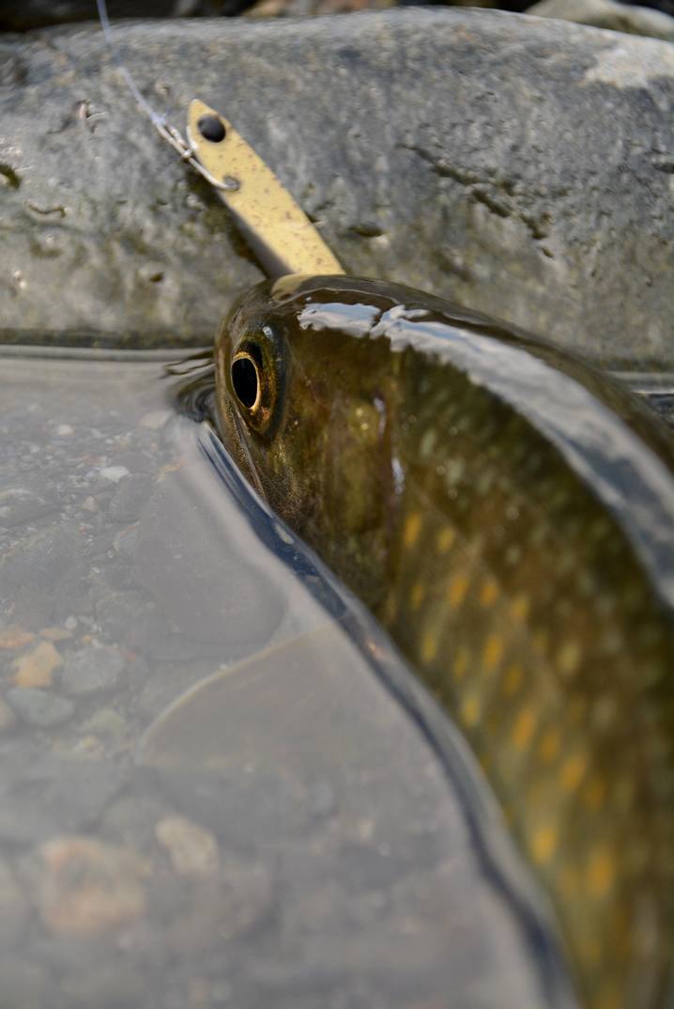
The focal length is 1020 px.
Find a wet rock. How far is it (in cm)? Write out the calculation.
Position in the image: (91, 887)
Endpoints: (43, 889), (143, 884)
Apparent size = √((143 − 43)² + (889 − 884)²) = 100 px
Actual size ≈ 1.8 cm
Depth = focal length × actual size ÷ apparent size = 1020 × 1.8 ÷ 100 = 18.4 cm
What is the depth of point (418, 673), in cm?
21.8
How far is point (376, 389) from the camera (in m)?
0.230
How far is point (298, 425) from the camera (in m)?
0.248
